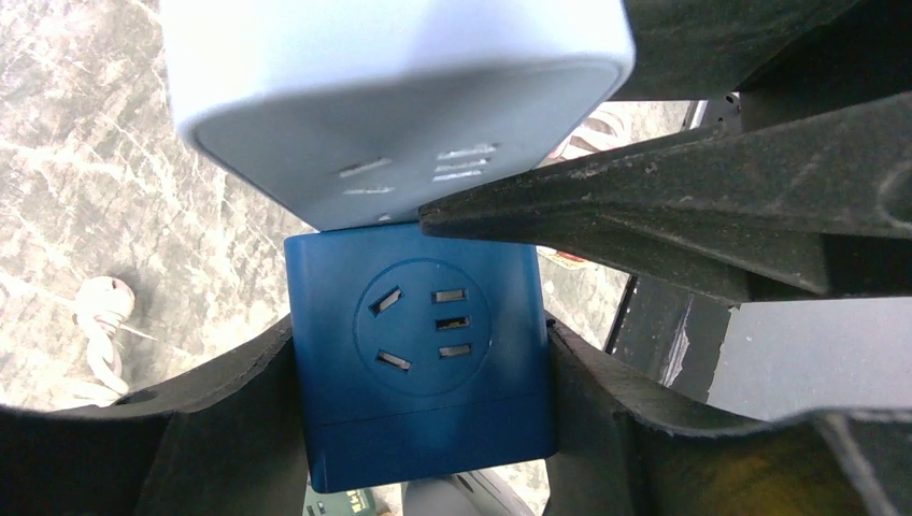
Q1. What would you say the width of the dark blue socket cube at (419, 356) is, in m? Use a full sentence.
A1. Side to side, the width of the dark blue socket cube at (419, 356) is about 0.058 m.

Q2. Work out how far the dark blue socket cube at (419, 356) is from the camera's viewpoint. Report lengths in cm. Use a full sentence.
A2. The dark blue socket cube at (419, 356) is at a depth of 10.4 cm.

